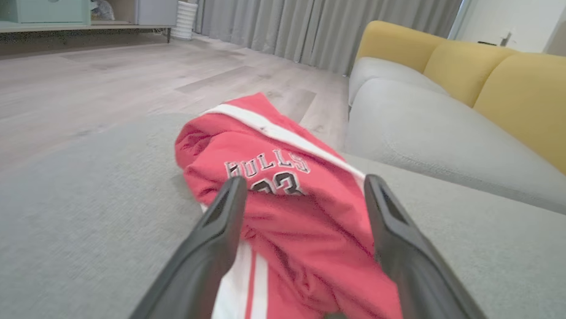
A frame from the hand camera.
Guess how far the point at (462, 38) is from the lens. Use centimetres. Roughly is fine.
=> Looks like 274 centimetres.
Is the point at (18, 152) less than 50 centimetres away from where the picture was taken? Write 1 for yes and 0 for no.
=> 0
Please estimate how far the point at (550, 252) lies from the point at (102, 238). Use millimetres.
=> Straight line: 451 millimetres.
